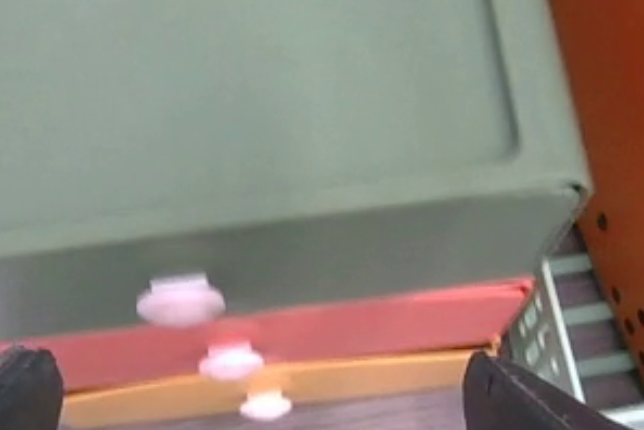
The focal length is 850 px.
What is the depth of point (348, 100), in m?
0.184
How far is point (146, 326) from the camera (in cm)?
24.1
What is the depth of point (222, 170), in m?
0.183
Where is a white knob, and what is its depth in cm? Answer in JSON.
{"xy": [185, 300], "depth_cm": 20.4}
